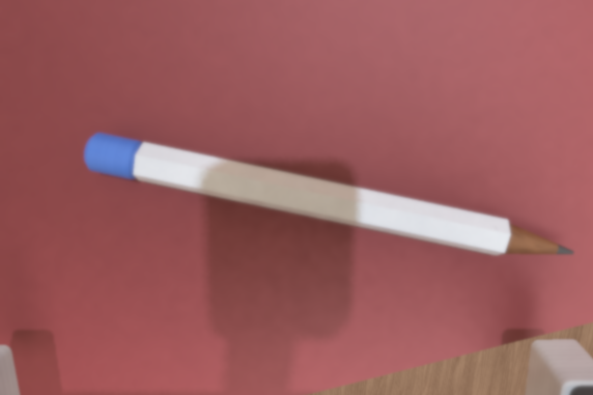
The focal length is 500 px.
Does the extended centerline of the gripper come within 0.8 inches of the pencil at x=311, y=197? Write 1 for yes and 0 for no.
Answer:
0
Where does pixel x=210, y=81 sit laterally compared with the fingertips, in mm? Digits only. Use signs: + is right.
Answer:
-14
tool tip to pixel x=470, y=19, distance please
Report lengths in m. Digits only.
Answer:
0.087
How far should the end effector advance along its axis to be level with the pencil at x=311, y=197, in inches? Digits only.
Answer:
0.4
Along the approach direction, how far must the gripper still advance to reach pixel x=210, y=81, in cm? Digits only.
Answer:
1.9
